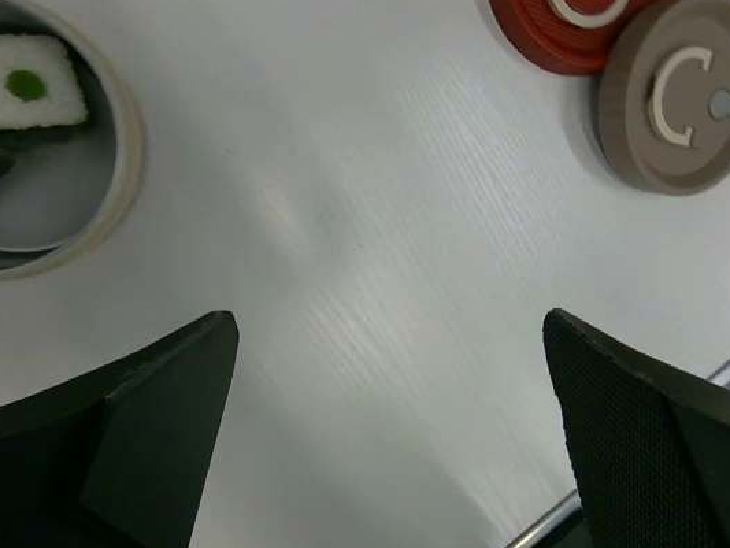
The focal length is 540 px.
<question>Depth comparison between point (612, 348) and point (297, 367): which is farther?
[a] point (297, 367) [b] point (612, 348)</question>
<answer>a</answer>
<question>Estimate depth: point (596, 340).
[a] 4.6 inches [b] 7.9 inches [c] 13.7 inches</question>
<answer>a</answer>
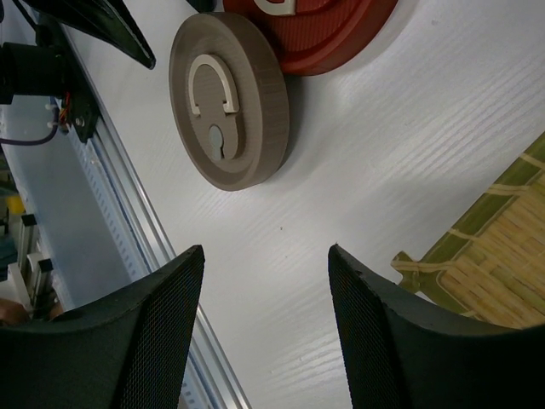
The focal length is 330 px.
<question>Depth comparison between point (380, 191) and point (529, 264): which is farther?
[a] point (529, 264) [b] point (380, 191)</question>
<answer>b</answer>
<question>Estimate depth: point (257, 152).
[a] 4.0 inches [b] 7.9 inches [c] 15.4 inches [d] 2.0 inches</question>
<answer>b</answer>
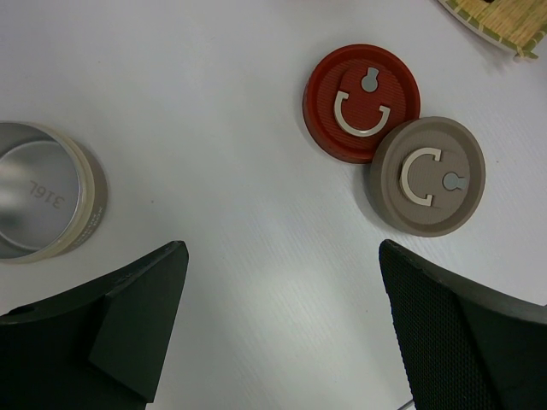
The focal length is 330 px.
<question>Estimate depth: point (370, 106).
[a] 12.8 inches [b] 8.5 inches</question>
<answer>a</answer>
